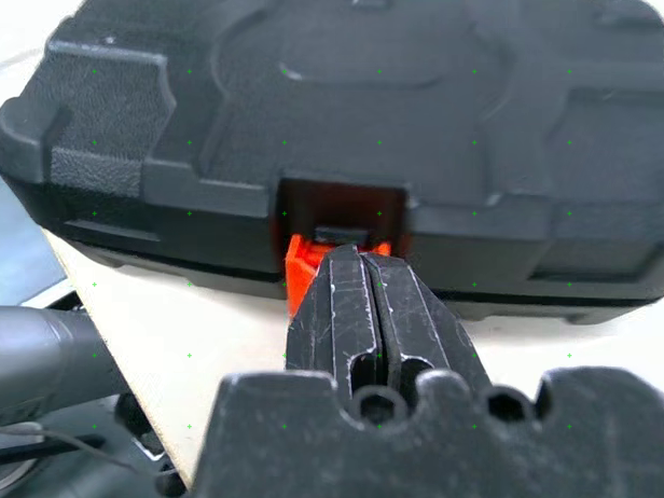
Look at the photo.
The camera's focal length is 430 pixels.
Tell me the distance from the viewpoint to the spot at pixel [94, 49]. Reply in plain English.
Somewhere near 155 millimeters.

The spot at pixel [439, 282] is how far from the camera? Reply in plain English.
134 millimeters or so.

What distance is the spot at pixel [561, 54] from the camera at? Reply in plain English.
The depth is 152 millimeters.

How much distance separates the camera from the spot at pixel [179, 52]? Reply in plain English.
About 153 millimeters.

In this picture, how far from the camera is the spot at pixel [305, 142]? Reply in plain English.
130 millimeters from the camera.

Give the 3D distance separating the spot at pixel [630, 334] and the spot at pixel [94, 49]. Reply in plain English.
221 millimeters

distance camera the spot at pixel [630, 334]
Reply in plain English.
The spot at pixel [630, 334] sits about 154 millimeters away.

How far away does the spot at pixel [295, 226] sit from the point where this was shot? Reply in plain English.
I'd estimate 132 millimeters.

